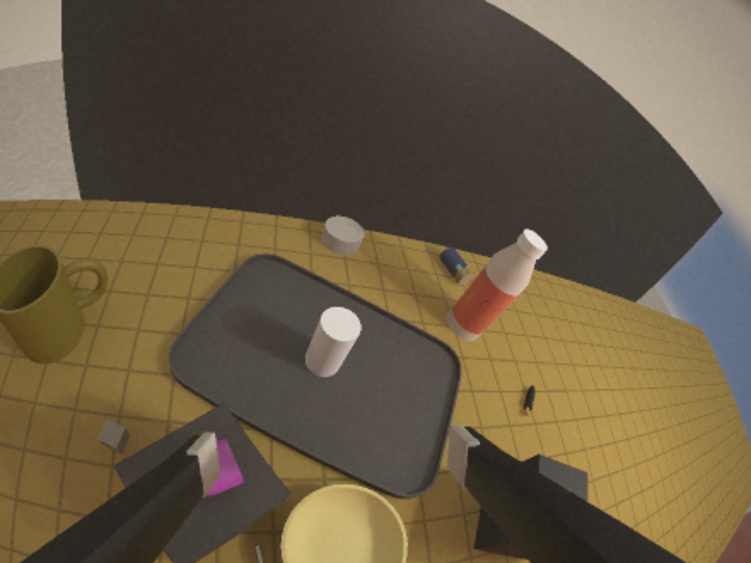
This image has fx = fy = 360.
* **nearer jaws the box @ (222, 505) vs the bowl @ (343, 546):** box
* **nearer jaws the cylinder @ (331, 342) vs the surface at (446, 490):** cylinder @ (331, 342)
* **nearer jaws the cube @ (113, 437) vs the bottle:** cube
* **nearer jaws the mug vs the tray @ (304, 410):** tray
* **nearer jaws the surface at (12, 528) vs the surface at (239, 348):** surface at (239, 348)
